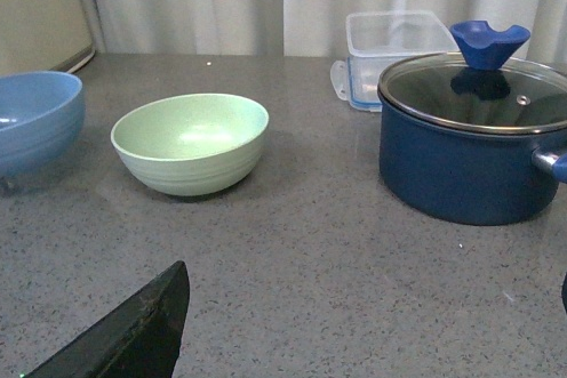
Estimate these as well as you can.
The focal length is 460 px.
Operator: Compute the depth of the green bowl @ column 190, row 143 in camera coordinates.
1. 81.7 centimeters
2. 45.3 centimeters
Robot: 2
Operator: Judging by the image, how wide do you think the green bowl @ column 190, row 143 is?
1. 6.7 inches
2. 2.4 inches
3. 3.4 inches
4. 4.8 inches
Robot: 4
